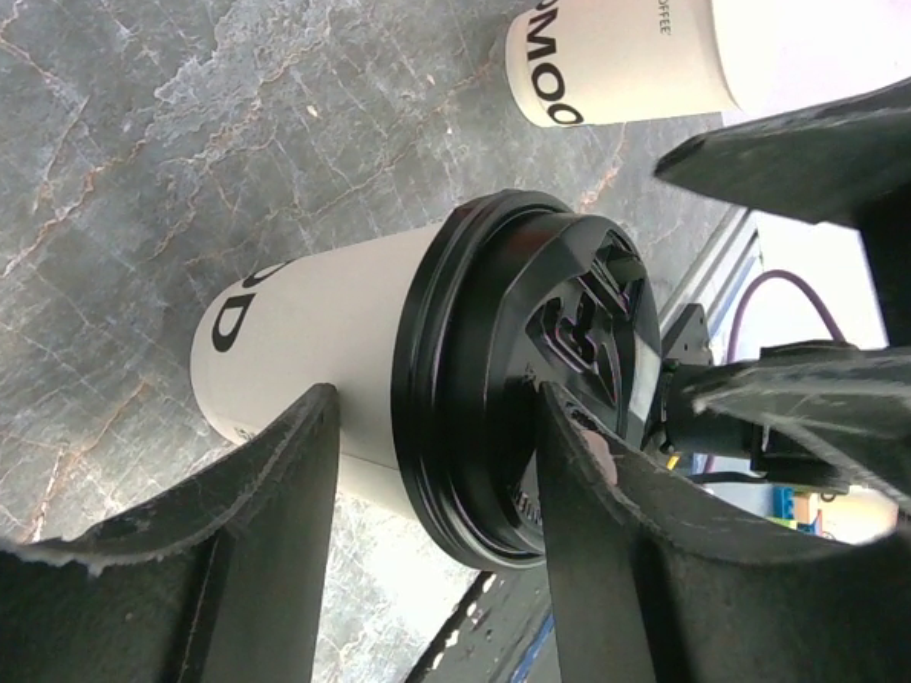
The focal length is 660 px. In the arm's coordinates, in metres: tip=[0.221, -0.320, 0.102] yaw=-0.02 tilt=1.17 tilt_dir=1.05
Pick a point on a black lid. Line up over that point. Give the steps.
Black lid: pixel (530, 300)
Going straight down, the gripper lands at: (212, 387)
Offset right in the picture: about 0.000 m
Offset up in the picture: about 0.021 m
Picture right, in the arm's axes = (cos(yaw), sin(yaw)) = (cos(-0.02), sin(-0.02)) = (1.000, -0.020)
Picture up, in the arm's axes = (-sin(yaw), cos(yaw)) = (0.020, 1.000)
Move = offset right * picture right + offset up * picture up = 0.000 * (1.000, -0.020) + 0.021 * (0.020, 1.000) = (0.000, 0.021) m
New position = tip + move = (0.221, -0.320) + (0.000, 0.021) = (0.221, -0.299) m
Length of the move = sqrt(0.000^2 + 0.021^2) = 0.021 m
Lined up before moving (within 0.02 m)? 0.021 >= 0.02, so no
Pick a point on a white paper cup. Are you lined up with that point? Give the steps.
White paper cup: pixel (646, 46)
Going straight down, the gripper lands at: (212, 387)
Offset right in the picture: about 0.156 m
Offset up in the picture: about 0.143 m
Picture right, in the arm's axes = (cos(yaw), sin(yaw)) = (cos(-0.02), sin(-0.02)) = (1.000, -0.020)
Picture up, in the arm's axes = (-sin(yaw), cos(yaw)) = (0.020, 1.000)
Move = offset right * picture right + offset up * picture up = 0.156 * (1.000, -0.020) + 0.143 * (0.020, 1.000) = (0.159, 0.140) m
New position = tip + move = (0.221, -0.320) + (0.159, 0.140) = (0.380, -0.180) m
Length of the move = sqrt(0.159^2 + 0.140^2) = 0.212 m
Lined up (within 0.02 m)? 0.212 >= 0.02, so no
